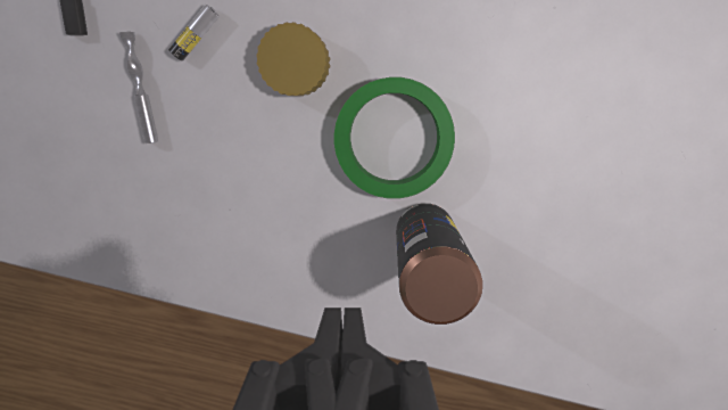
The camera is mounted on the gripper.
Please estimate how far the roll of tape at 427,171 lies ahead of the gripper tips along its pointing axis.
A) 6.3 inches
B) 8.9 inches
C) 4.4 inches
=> B
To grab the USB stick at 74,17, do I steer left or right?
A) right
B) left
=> B
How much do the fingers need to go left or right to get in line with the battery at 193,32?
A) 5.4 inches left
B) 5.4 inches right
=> A
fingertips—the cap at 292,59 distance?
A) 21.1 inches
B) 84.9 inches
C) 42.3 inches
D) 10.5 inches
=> D
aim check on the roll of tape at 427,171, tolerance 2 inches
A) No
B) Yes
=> A
